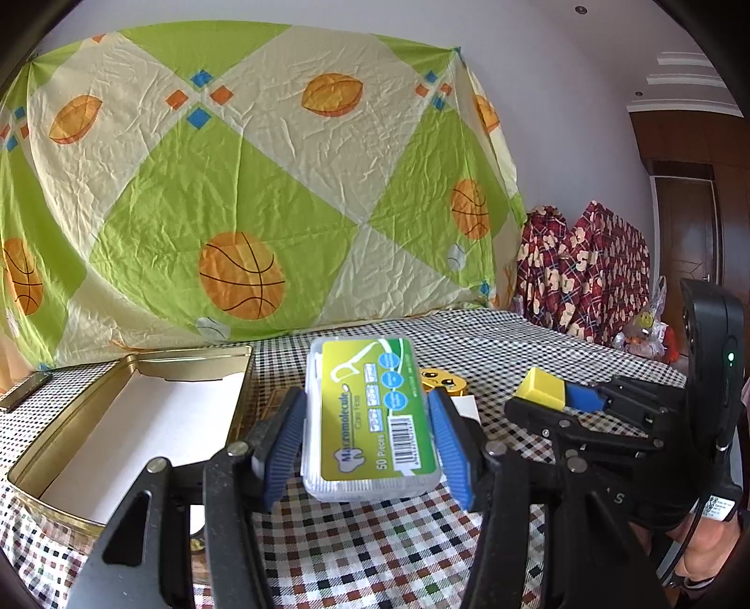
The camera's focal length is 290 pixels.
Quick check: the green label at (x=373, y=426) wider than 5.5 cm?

No

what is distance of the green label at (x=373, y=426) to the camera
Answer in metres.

I'd say 0.106 m.

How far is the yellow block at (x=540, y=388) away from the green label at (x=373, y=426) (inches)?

approx 4.7 in

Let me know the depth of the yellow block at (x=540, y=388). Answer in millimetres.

Roughly 156 mm.

